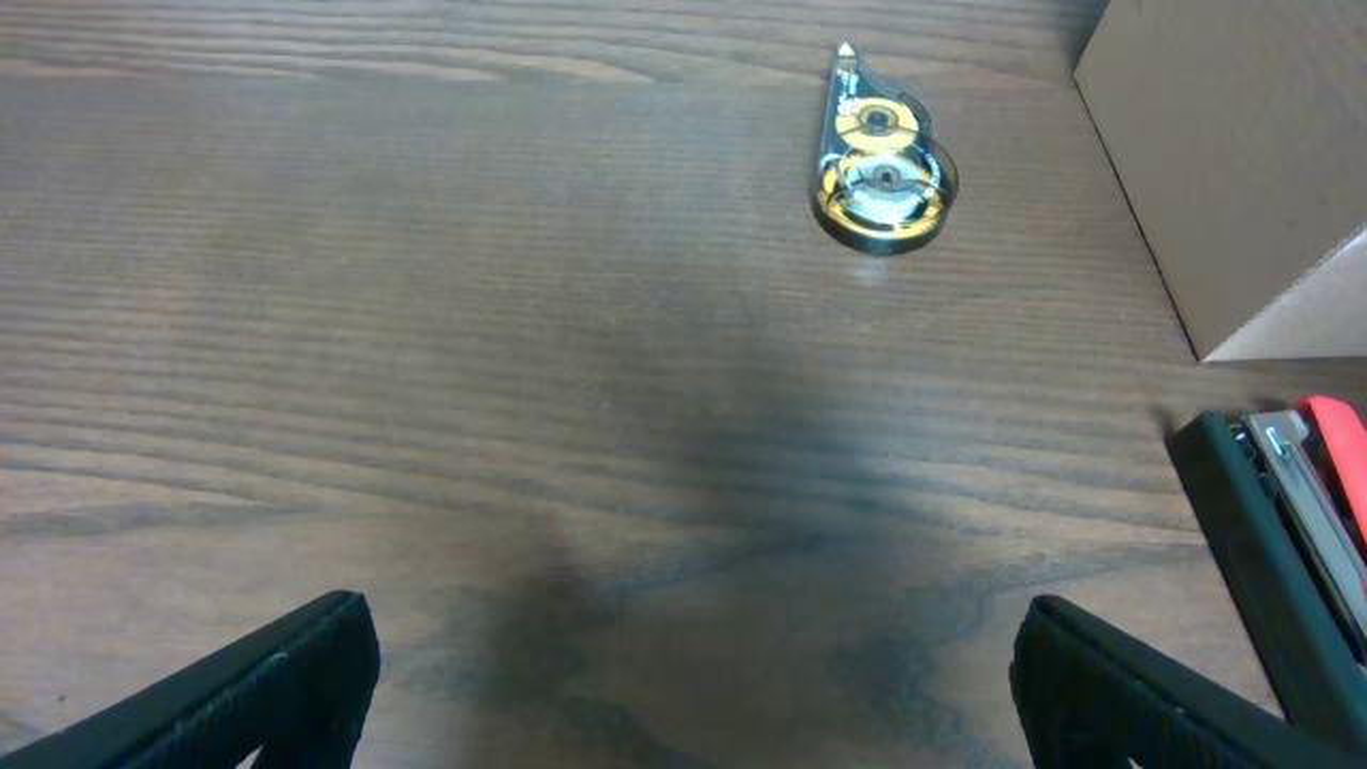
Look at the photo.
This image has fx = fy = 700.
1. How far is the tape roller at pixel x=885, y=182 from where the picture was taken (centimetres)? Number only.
22.9
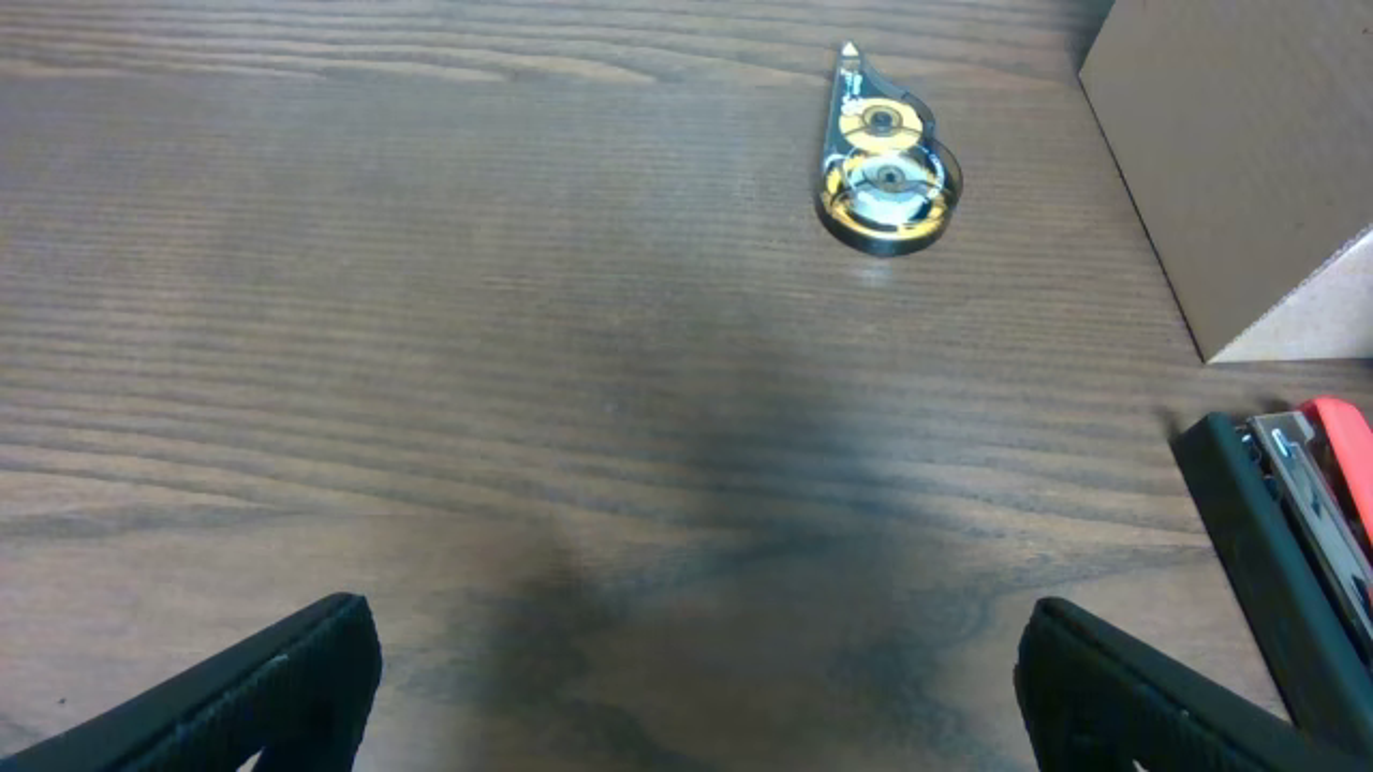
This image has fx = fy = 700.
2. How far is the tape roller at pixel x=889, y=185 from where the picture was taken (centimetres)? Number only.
22.8
